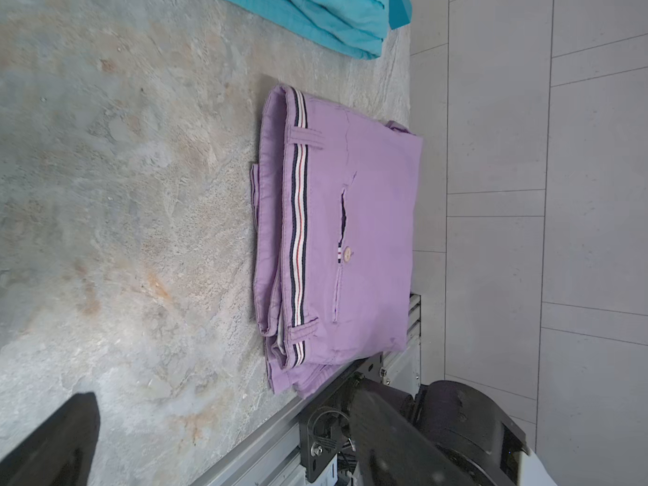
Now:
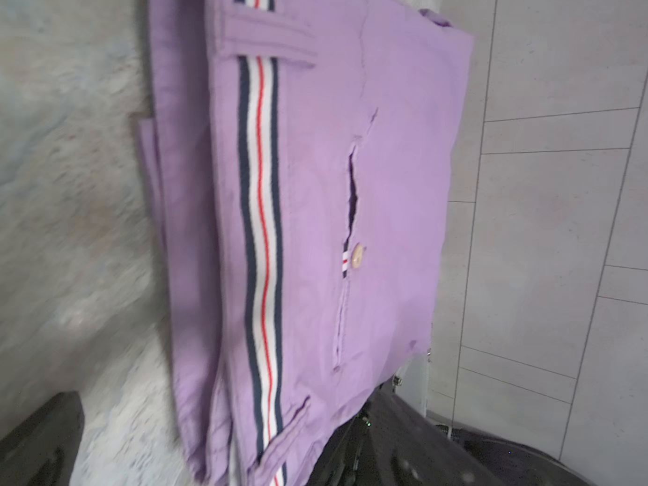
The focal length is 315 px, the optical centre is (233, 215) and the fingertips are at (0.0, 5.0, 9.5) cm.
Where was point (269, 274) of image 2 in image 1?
[300, 235]
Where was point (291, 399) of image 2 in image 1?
[308, 311]
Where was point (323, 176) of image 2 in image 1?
[326, 197]
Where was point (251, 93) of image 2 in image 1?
[297, 157]
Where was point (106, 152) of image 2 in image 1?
[240, 175]
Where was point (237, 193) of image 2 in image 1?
[290, 194]
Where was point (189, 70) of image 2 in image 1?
[275, 147]
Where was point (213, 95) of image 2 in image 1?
[284, 156]
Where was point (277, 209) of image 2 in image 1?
[305, 206]
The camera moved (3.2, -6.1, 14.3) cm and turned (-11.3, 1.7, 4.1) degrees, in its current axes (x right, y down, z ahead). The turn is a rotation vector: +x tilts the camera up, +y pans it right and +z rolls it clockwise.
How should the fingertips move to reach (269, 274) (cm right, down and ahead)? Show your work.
Match in image 1: (300, 235)
Lens distortion: small
Without the rotation = (300, 235) rotated by (11.3, -1.7, -4.1) degrees = (290, 168)
Disparity in y = 168 − 274 = -106 px
Pixels from centre = 168 − 215 = -47 px
Depth = (focal length × move down − pixels from centre × move ahead) / disparity = (315 × (-6.1) − (-47) × 14.3) / (-106) = (-1921.5 − (-672.1)) / (-106) = -1249.4 / (-106) = 11.8 cm
Right of the camera = (x − centre x) × depth / focal length = (269 − 233) × 11.8 / 315 = 1.3 cm
Down from the camera = (y − centre y) × depth / focal length = (274 − 215) × 11.8 / 315 = 2.2 cm
Offset = (right, down, depth) − fingertips = (1.3, 2.2, 11.8) − (0.0, 5.0, 9.5) = (1.3, -2.8, 2.3) cm
If I closed now, would that point be between the fingertips? no
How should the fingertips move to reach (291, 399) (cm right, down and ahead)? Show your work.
Match in image 1: (308, 311)
Lens distortion: small
Without the rotation = (308, 311) rotated by (11.3, -1.7, -4.1) degrees = (300, 241)
Disparity in y = 241 − 399 = -158 px
Pixels from centre = 241 − 215 = 26 px
Depth = (focal length × move down − pixels from centre × move ahead) / disparity = (315 × (-6.1) − 26 × 14.3) / (-158) = (-1921.5 − 371.8) / (-158) = -2293.3 / (-158) = 14.5 cm
Right of the camera ≈ 2.7 cm
Down from the camera ≈ 7.9 cm
Offset = (right, down, depth) − fingertips = (2.7, 7.9, 14.5) − (0.0, 5.0, 9.5) = (2.7, 2.9, 5.0) cm
If I closed now, would that point be between the fingertips? no
